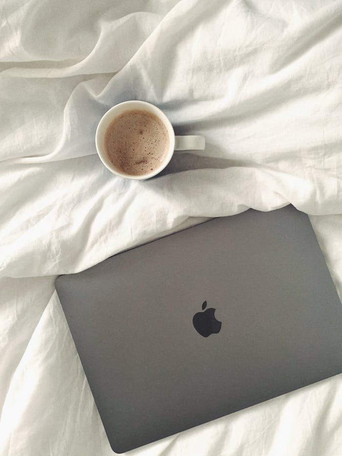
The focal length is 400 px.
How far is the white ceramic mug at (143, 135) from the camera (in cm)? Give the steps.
Edge pixels: (95, 141), (205, 141)
Real size ≈ 17.4 cm
Apparent size = 205 - 95 = 110 px
Depth = focal length × real size / apparent size = 400 × 17.4 / 110 = 63.3 cm
